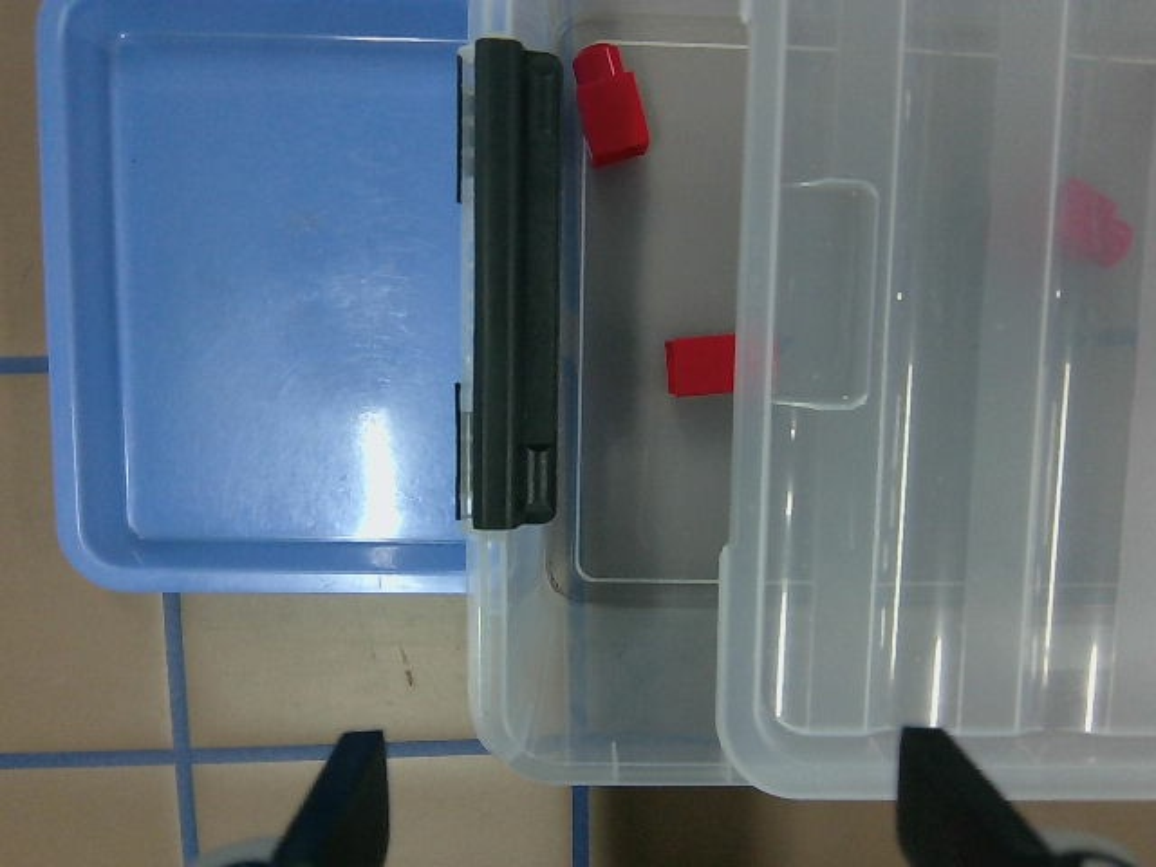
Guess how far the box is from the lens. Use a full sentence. The camera's distance to the box comes out to 336 mm.
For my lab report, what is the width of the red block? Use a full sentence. To fit around the red block, the fingers should spread 34 mm.
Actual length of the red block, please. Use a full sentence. The longest measurement of the red block is around 61 mm.
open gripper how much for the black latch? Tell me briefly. Edge to edge, the black latch spans 32 mm.
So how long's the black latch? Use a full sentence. The longest side of the black latch is approximately 177 mm.
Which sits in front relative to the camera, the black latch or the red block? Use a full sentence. Of the black latch and the red block, the lower depth value goes to the black latch.
